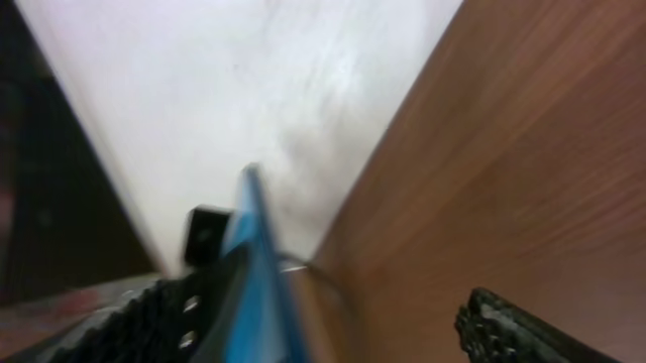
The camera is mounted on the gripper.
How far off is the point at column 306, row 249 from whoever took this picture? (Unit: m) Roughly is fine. Approximately 0.86 m
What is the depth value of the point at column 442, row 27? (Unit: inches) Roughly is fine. Approximately 14 in
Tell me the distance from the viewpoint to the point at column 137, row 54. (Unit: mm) Approximately 283 mm
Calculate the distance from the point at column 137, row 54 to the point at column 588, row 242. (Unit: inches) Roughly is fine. Approximately 16 in
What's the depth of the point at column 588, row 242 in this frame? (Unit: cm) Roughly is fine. Approximately 25 cm
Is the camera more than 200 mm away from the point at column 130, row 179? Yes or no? Yes
